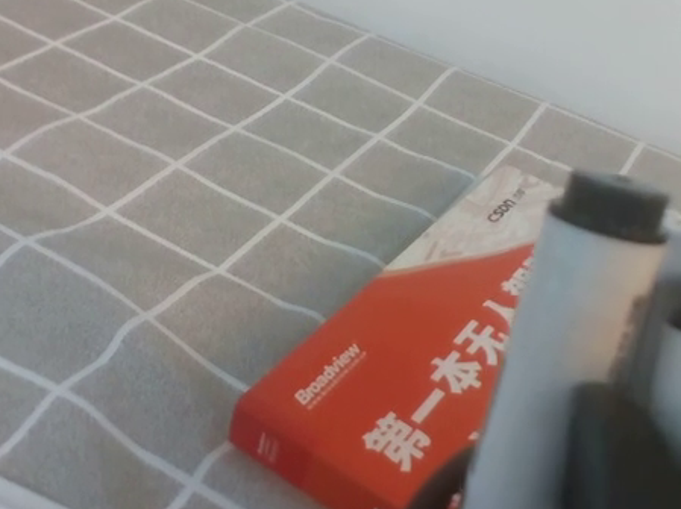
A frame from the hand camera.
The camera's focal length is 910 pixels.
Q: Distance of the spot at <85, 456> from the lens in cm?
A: 23.8 cm
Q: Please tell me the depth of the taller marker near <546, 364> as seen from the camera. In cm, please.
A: 10.7 cm
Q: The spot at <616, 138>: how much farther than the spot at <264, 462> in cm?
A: 18.3 cm
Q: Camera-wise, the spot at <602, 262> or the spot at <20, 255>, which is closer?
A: the spot at <602, 262>
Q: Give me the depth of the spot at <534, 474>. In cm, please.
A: 11.0 cm
